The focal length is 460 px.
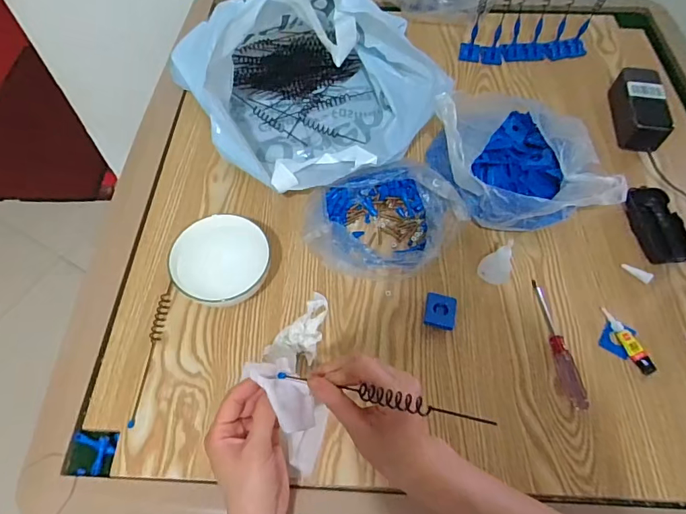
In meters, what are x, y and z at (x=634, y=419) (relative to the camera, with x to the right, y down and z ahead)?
(0.311, 0.173, 0.502)

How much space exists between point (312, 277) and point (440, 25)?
56.6 centimetres

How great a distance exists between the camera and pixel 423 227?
0.603m

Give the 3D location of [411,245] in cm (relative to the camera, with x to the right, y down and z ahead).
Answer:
(8.9, -1.5, 59.6)

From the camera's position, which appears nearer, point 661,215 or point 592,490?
point 592,490

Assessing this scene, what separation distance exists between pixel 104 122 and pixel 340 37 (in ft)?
3.074

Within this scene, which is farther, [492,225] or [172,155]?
[172,155]

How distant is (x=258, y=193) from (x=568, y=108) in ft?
1.666

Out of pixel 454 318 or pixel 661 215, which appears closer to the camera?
pixel 454 318

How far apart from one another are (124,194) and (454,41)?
2.018 feet

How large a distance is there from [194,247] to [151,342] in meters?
0.122

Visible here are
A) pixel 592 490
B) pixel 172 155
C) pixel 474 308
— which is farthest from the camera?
pixel 172 155

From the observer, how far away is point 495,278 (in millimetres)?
549

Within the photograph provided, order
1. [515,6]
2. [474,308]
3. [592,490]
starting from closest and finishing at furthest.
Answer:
1. [592,490]
2. [474,308]
3. [515,6]

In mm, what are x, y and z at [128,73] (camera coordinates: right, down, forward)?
(-592, -506, 1220)

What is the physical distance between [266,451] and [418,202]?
368 millimetres

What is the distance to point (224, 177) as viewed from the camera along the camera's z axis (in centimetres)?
65.1

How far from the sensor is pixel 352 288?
1.858 feet

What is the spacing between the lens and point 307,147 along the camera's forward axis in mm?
673

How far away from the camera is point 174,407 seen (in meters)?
0.494

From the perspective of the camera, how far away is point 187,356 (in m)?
0.521

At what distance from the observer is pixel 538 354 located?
1.733 feet

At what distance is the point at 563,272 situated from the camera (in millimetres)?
580
